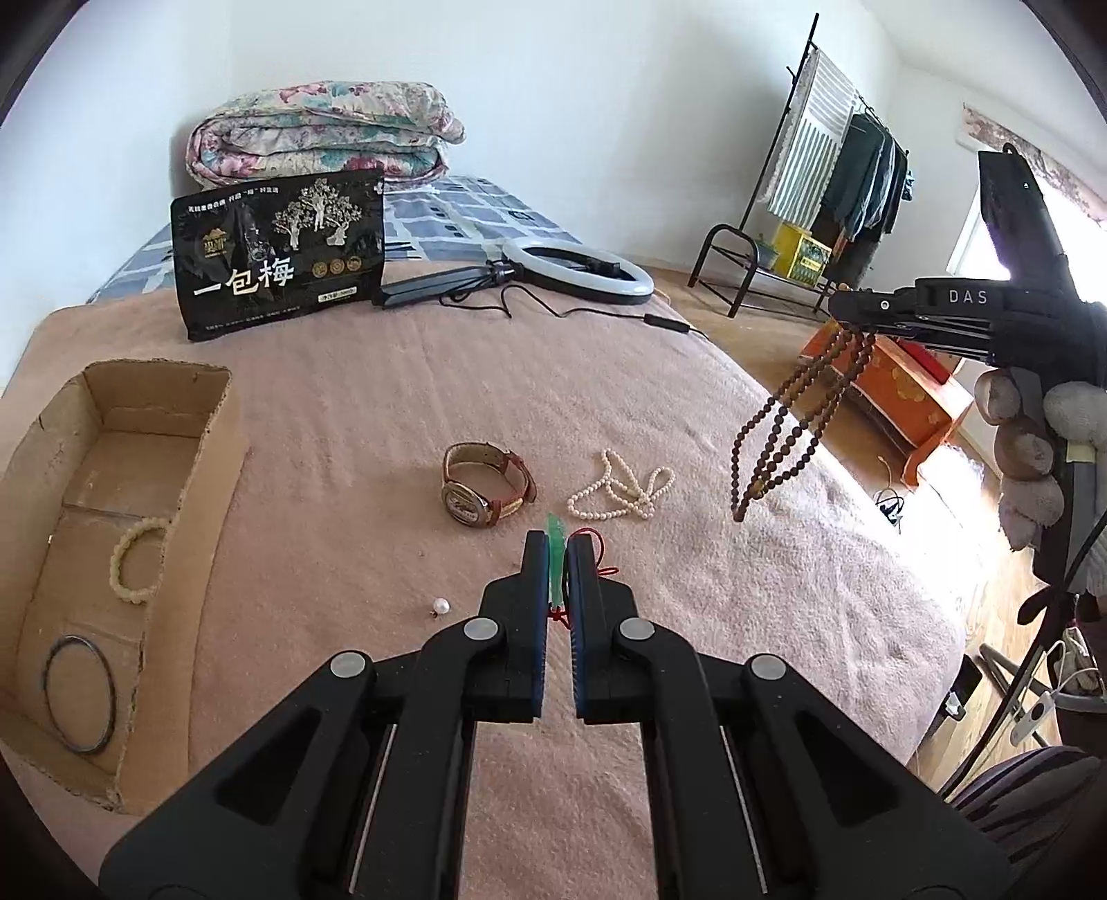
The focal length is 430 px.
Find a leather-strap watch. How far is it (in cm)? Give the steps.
Location: (470, 507)
Edges: (442, 484), (534, 484)
Apparent size = 534 - 442 = 92 px
Physical size ≈ 5.8 cm
Depth = focal length · physical size / apparent size = 430 · 5.8 / 92 = 27.1 cm
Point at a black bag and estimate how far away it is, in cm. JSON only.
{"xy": [278, 248], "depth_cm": 33.1}
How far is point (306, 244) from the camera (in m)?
0.350
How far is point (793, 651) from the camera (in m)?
0.229
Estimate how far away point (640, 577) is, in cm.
25.4
